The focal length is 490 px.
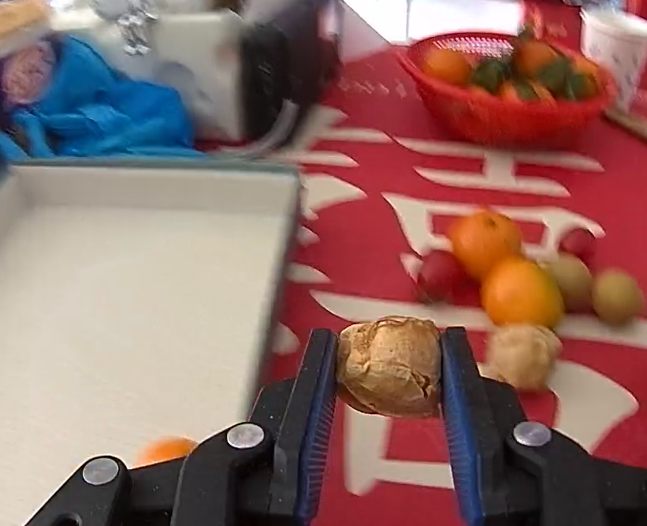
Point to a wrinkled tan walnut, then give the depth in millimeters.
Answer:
(388, 367), 105 millimeters

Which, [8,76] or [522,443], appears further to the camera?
[8,76]

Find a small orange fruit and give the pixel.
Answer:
(165, 450)

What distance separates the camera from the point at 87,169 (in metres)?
0.273

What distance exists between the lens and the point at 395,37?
151.3cm

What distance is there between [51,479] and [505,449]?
0.176 meters

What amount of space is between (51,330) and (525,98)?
0.310m

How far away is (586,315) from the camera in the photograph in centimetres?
21.1

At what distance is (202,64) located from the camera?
300mm

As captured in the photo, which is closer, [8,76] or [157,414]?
[157,414]

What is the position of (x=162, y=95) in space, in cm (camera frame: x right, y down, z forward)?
(-11.3, -11.1, 30.6)

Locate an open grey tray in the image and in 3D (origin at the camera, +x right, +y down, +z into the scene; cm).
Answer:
(83, 314), at (-12.4, 2.8, 22.7)

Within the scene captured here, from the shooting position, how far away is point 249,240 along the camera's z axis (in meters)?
0.263

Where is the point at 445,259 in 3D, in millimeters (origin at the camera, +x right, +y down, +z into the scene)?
(56, -1, 218)

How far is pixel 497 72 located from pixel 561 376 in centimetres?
21.8

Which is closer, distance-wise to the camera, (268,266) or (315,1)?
(268,266)

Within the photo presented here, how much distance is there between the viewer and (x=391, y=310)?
22.5cm

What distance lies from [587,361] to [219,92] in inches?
10.93

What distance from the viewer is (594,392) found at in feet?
0.590

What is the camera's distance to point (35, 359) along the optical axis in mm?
206
